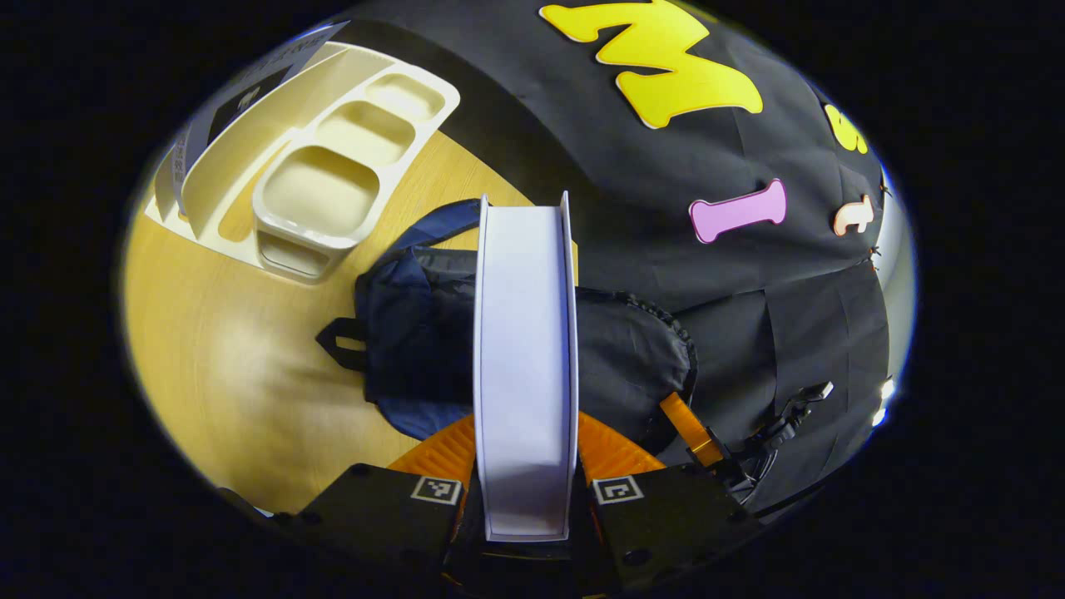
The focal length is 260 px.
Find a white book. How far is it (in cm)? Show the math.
Location: (522, 365)
Edges: (473, 368), (577, 368)
Apparent span = 577 - 473 = 104 px
Real span ~ 3.9 cm
Distance = focal length * real span / apparent span = 260 * 3.9 / 104 = 9.8 cm
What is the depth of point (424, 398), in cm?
28.2
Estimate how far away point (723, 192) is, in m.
0.419
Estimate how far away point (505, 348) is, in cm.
9.7
